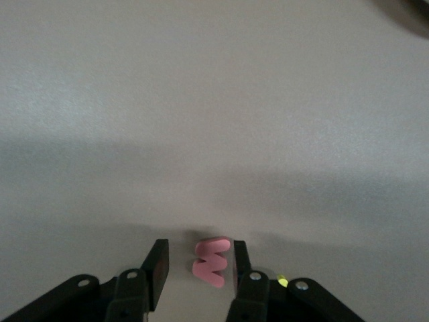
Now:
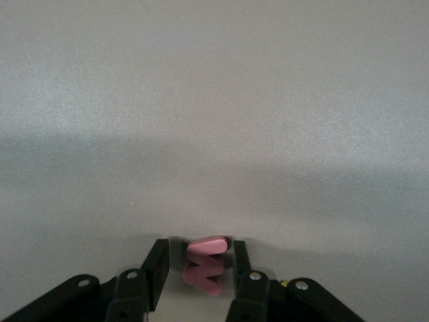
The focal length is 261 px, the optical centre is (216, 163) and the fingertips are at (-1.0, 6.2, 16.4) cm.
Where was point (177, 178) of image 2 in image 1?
[178, 181]
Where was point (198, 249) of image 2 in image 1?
[201, 245]
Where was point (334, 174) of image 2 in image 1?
[331, 178]
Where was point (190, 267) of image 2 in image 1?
[193, 262]
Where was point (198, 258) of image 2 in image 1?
[201, 253]
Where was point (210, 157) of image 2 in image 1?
[211, 162]
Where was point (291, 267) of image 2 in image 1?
[292, 264]
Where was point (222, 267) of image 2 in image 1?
[225, 262]
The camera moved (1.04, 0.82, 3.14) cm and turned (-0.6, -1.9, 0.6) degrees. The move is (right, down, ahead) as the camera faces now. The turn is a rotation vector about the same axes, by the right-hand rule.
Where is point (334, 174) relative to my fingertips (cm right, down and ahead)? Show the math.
In image 1: (331, 178)
Lens distortion: small
Without the rotation = (331, 178) rotated by (0.6, 1.9, -0.6) degrees = (342, 174)
Parallax in x = 342 - 334 = 8 px, too small to triangulate
Estimated depth ≈ 16.0 cm
Right of the camera = (x - centre x) * depth / focal length = (334 - 216) * 16.0 / 261 = 7.2 cm
Down from the camera = (y - centre y) * depth / focal length = (174 - 163) * 16.0 / 261 = 0.7 cm
Offset = (right, down, depth) - fingertips = (7.2, 0.7, 16.0) - (-1.0, 6.2, 16.4) = (8.2, -5.5, -0.4) cm
Would closing now pinch that exact spot? no
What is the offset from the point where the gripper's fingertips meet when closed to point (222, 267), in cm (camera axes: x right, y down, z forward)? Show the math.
In image 1: (225, 262)
Lens distortion: small
Without the rotation = (225, 262) rotated by (0.6, 1.9, -0.6) degrees = (235, 259)
Parallax in x = 235 - 222 = 13 px
Pixels from centre = 235 - 216 = 19 px
Depth = (focal length * move right - pixels from centre * move ahead) / parallax = (261 * 1.04 - 19 * 3.14) / 13 = (271.44 - 59.66) / 13 = 211.78 / 13 = 16.3 cm
Right of the camera = (x - centre x) * depth / focal length = (222 - 216) * 16.3 / 261 = 0.4 cm
Down from the camera = (y - centre y) * depth / focal length = (267 - 163) * 16.3 / 261 = 6.5 cm
Offset = (right, down, depth) - fingertips = (0.4, 6.5, 16.3) - (-1.0, 6.2, 16.4) = (1.4, 0.3, -0.1) cm
Would closing now pinch that exact spot? yes
